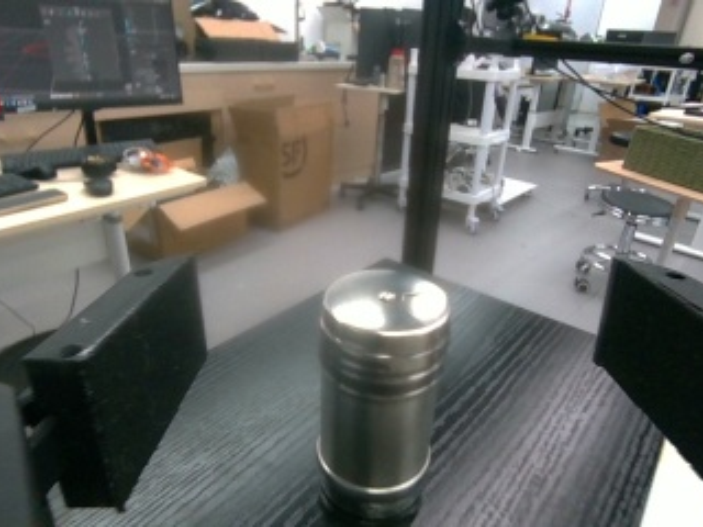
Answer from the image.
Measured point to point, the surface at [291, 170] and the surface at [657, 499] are 2.44 metres apart.
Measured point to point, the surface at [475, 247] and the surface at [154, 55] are 1.74 metres apart.
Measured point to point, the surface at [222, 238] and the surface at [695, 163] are 1.91 metres apart.
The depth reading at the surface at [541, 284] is 2.19 metres.
